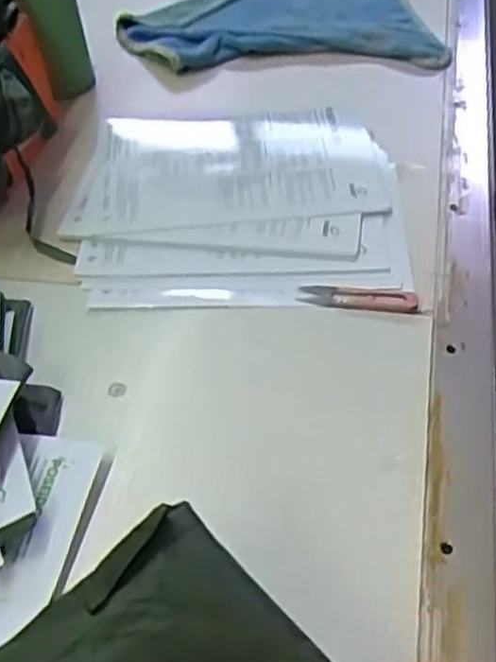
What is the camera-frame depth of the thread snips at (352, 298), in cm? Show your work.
Opposite edges: (299, 295), (419, 303)
Physical span parallel to the image plane ≈ 10.3 cm
Span in the image = √((419 − 299)² + (303 − 295)²) = 120 px
Focal length ≈ 750 px
Depth = focal length × physical span ÷ span in the image = 750 × 10.3 ÷ 120 = 64.4 cm
